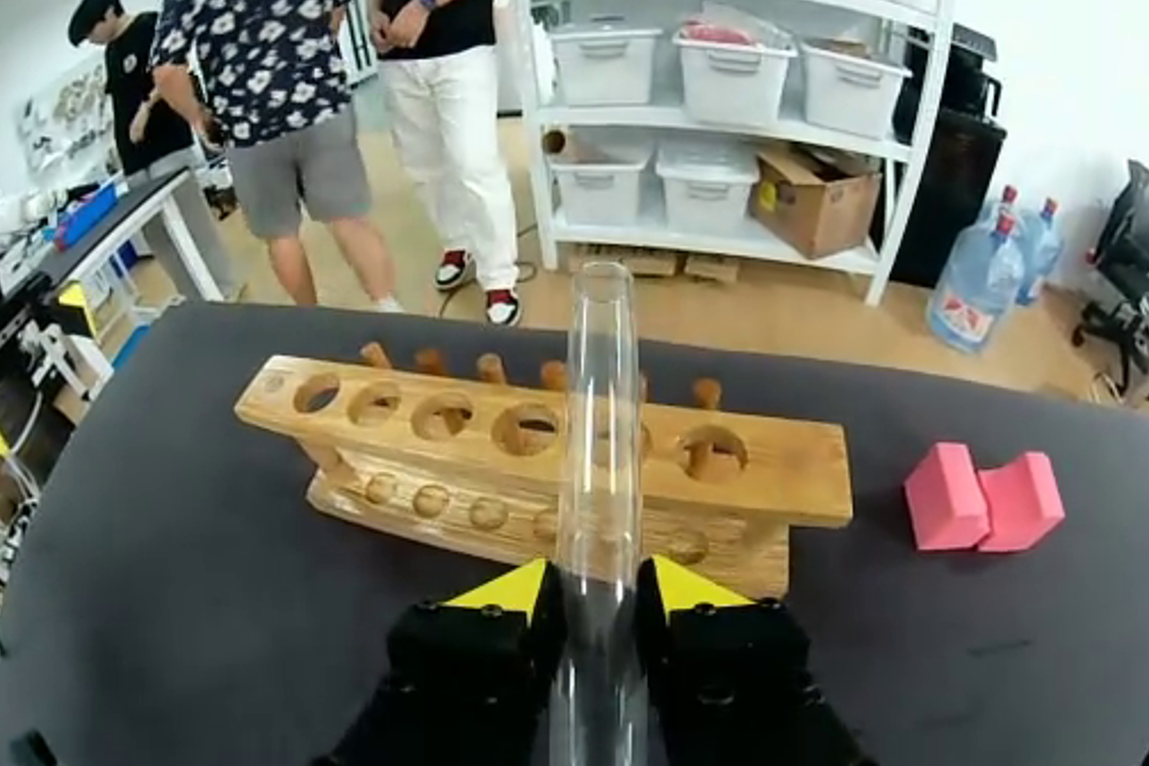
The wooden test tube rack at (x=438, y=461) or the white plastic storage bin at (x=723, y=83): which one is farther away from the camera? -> the white plastic storage bin
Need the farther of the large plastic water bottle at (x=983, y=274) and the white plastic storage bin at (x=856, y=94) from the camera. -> the large plastic water bottle
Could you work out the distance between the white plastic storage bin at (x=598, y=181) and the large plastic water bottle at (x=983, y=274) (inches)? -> 48.6 in
